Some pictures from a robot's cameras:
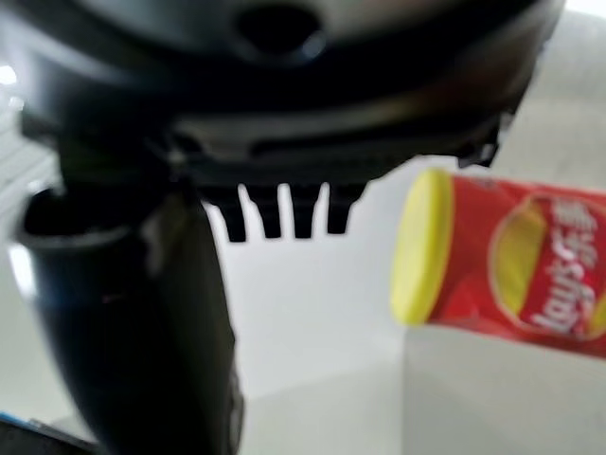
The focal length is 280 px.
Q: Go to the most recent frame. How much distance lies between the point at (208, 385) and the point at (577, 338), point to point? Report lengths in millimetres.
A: 135 millimetres.
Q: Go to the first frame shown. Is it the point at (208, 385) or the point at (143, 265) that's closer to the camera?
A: The point at (143, 265).
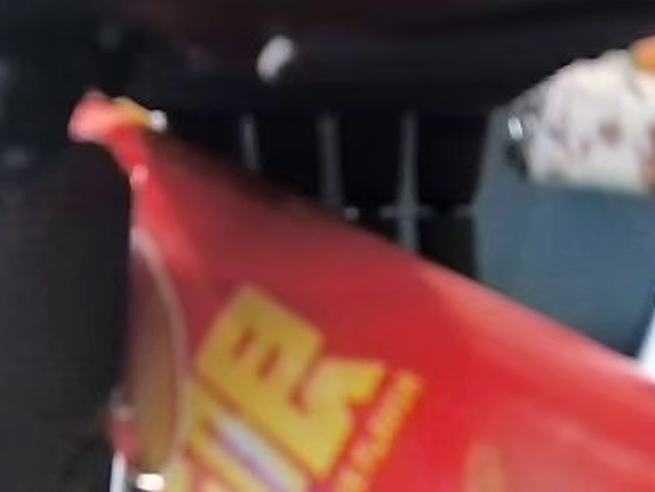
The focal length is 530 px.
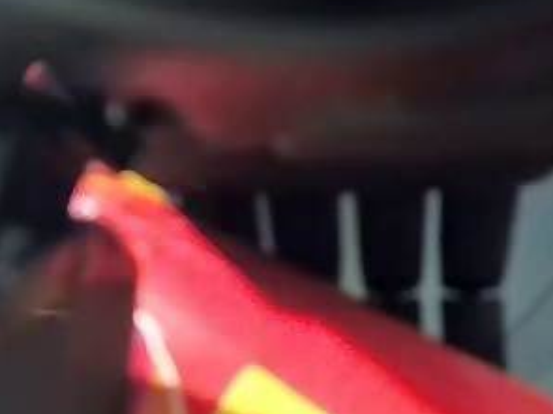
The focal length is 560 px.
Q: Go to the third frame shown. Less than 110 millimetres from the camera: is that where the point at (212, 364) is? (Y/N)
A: Y.
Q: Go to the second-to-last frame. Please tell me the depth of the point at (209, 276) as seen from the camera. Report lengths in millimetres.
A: 91 millimetres.
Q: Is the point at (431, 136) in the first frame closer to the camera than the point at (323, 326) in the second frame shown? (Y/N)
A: Y.
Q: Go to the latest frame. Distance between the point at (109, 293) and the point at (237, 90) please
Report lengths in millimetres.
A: 31 millimetres.
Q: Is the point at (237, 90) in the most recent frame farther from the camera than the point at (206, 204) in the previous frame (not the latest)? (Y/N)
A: N.
